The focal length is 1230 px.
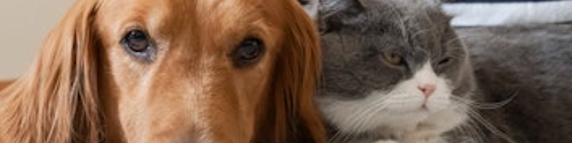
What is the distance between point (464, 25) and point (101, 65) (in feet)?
2.16

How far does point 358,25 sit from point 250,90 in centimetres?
19

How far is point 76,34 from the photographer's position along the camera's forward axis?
1.15m

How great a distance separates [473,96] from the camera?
138cm

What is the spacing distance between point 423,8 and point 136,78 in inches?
14.2

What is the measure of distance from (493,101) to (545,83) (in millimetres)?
77

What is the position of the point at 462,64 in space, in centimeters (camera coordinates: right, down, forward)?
(19, -1, 134)

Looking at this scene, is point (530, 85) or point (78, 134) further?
point (530, 85)

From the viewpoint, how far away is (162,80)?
108 centimetres

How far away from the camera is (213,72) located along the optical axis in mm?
1095

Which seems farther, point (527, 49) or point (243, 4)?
point (527, 49)

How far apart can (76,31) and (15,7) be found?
1349 mm

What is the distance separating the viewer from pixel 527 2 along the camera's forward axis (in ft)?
5.34

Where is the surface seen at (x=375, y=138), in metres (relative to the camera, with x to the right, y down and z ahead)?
(0.10, 0.07, 1.33)

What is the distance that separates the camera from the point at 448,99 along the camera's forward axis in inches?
50.9

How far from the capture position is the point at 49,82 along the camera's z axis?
1178 mm

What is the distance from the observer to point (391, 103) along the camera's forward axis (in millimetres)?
1274

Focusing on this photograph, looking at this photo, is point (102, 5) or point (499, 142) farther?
point (499, 142)

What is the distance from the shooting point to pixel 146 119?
1077 mm

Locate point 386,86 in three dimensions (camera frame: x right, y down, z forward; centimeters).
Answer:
(10, 2, 128)

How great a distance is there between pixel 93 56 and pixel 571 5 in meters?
0.73
